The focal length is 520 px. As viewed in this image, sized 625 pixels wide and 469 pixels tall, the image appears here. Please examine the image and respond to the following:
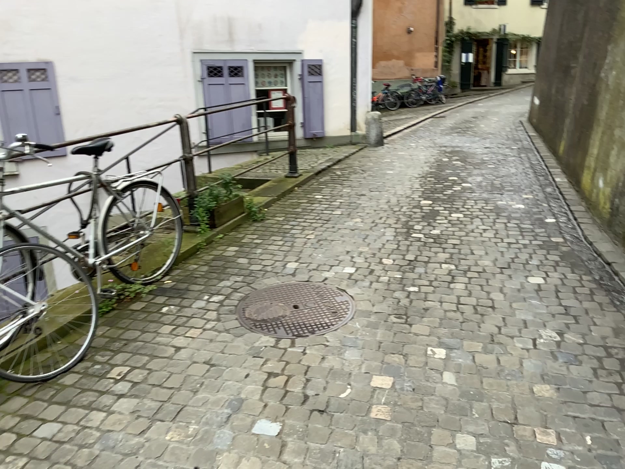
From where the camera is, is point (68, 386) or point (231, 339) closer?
point (68, 386)

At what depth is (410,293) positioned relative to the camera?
10.4ft

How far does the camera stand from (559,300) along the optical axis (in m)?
3.00

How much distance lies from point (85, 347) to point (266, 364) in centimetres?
97

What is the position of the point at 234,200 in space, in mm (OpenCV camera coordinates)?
(-658, -311, 4695)

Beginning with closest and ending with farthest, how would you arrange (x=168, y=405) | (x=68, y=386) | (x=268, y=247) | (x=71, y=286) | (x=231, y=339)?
(x=168, y=405), (x=68, y=386), (x=231, y=339), (x=71, y=286), (x=268, y=247)

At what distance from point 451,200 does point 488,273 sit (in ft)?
5.27

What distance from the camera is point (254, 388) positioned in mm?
2354

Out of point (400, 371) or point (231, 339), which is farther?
point (231, 339)

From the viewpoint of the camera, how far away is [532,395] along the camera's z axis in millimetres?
2219

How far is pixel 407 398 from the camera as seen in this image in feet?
7.35

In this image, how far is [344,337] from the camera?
8.98 feet

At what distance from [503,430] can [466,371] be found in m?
0.39

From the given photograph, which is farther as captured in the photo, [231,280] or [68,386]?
[231,280]

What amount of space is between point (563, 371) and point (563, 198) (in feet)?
9.04

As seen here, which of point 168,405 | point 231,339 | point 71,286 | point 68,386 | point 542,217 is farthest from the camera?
point 542,217

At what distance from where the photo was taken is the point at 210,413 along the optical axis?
86.7 inches

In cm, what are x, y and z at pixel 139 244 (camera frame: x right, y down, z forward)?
(-112, 6, 346)

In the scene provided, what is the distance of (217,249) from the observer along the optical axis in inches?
157

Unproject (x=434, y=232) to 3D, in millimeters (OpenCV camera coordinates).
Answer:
(1010, -21, 4121)

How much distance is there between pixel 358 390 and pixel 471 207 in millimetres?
2791

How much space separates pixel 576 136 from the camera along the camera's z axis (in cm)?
482

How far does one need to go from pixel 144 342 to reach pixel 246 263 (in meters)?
1.10
